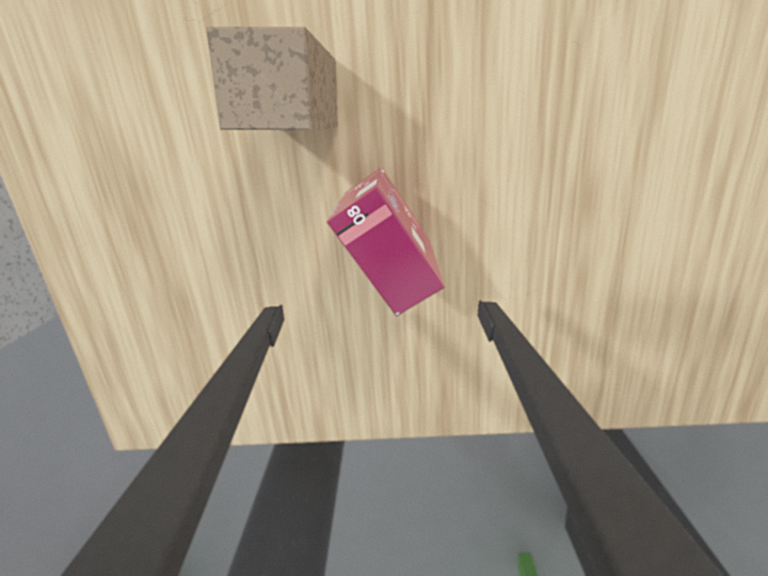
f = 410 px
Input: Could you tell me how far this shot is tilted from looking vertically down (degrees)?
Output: 22 deg
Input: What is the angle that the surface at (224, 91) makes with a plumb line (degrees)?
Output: 90 deg
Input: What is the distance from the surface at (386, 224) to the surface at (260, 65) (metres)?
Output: 0.072 m
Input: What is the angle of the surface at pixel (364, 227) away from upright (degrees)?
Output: 90 deg
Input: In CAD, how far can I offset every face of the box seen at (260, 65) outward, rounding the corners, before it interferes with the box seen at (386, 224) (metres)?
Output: 0.031 m
